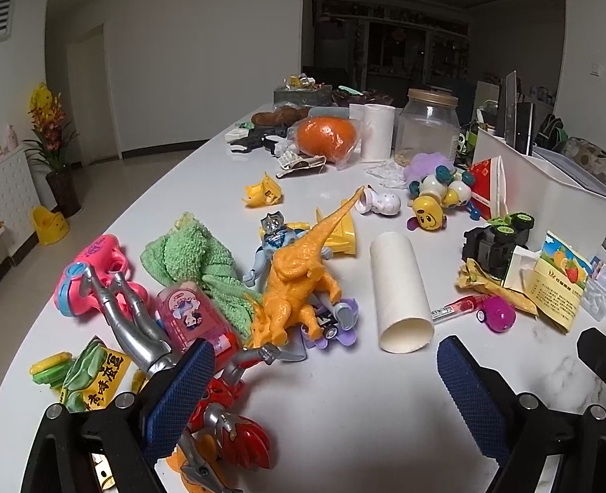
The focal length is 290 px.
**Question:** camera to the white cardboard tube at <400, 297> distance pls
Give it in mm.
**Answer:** 182 millimetres

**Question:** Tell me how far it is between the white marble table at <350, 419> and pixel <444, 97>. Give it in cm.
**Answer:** 49 centimetres

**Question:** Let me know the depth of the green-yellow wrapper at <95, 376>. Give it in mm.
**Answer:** 125 millimetres

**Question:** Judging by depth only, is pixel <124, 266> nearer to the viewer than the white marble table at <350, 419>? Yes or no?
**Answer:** no

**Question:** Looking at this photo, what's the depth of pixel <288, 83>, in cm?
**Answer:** 77 centimetres

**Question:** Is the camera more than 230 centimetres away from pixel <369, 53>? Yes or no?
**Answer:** yes

